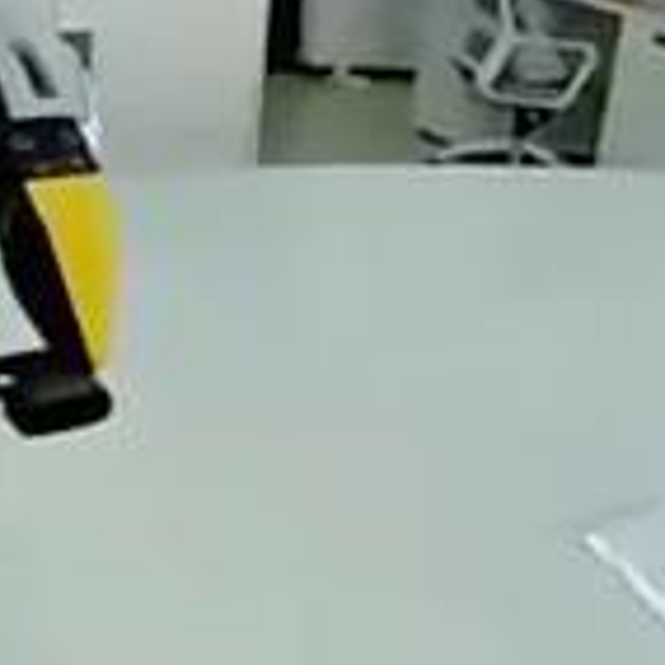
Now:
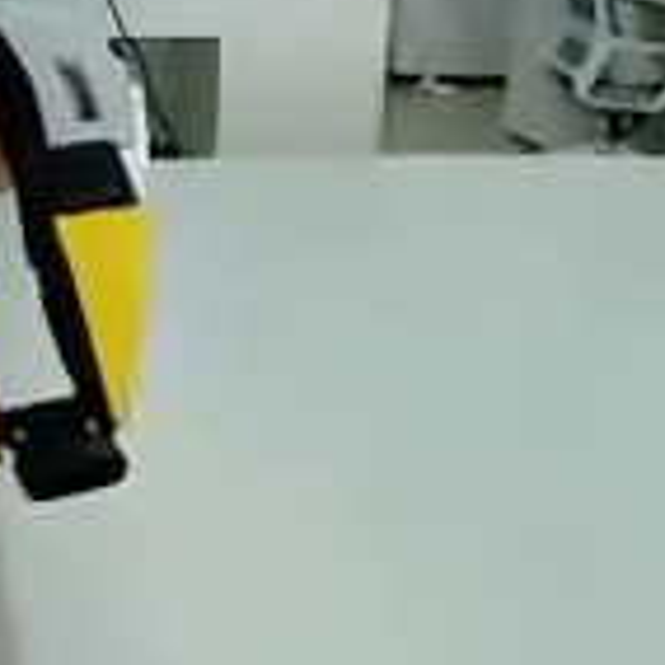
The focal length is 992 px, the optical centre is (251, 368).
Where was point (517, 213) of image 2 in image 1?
[234, 234]
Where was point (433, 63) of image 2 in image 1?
[345, 55]
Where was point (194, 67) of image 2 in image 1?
hidden
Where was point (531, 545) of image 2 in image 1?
[1, 633]
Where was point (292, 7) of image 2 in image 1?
[167, 2]
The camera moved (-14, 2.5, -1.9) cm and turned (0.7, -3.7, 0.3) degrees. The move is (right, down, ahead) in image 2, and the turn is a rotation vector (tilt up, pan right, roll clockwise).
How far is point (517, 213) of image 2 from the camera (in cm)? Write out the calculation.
In image 1: (234, 234)
Lens distortion: too large to triangulate
Depth ≈ 60.1 cm
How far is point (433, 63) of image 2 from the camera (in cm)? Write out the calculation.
In image 1: (345, 55)
Lens distortion: too large to triangulate
Depth ≈ 470.2 cm
